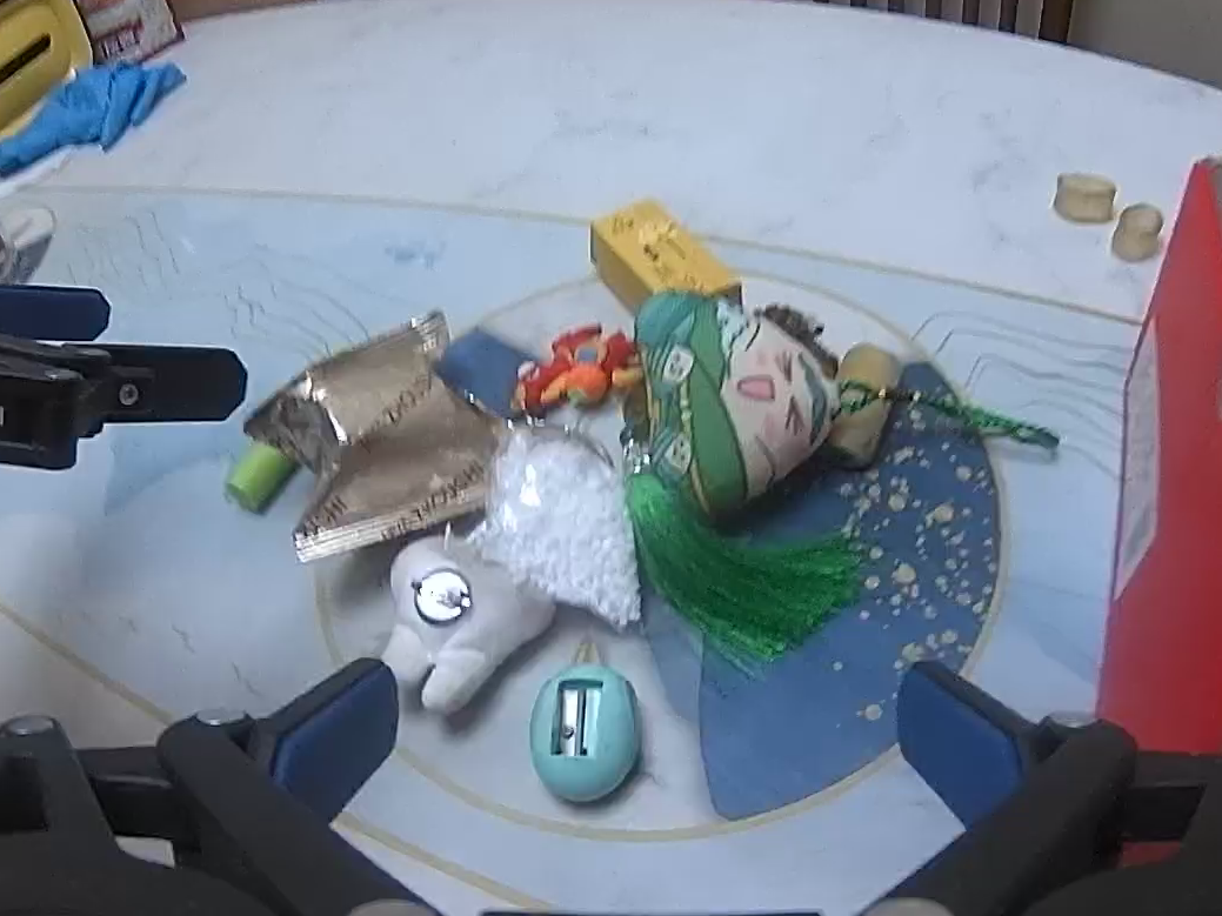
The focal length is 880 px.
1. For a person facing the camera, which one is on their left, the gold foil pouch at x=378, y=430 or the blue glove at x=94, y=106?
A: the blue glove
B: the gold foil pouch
B: the gold foil pouch
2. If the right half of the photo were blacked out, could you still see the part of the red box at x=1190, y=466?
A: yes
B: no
B: no
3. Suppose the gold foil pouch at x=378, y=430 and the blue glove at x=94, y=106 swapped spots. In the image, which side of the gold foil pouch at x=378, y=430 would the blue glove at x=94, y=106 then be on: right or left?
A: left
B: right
B: right
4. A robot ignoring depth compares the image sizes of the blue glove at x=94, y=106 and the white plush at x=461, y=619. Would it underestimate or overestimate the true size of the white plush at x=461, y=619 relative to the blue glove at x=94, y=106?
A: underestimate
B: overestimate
B: overestimate
